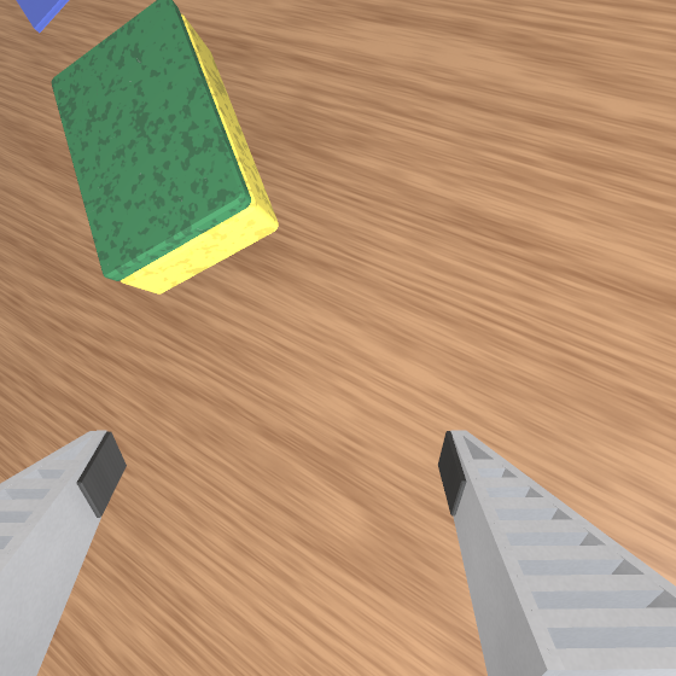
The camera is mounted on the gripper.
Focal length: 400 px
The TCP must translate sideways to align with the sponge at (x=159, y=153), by 4.2 cm to the left.
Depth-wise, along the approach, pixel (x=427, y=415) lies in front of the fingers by 1.4 cm.
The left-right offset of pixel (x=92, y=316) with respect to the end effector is 8.5 cm to the left.
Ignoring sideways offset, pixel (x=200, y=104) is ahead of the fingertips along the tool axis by 7.7 cm.
